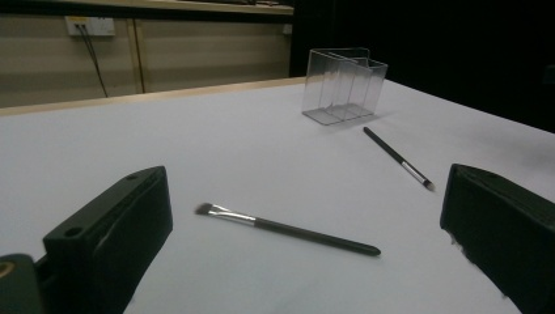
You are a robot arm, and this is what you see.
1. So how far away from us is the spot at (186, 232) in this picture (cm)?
22.5 cm
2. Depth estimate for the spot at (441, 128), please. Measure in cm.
47.4 cm
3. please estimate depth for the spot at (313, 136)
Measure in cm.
39.8 cm
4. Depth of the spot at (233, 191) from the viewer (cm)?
27.6 cm
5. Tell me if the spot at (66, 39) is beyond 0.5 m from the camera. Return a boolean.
true
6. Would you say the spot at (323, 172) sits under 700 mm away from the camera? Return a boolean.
true
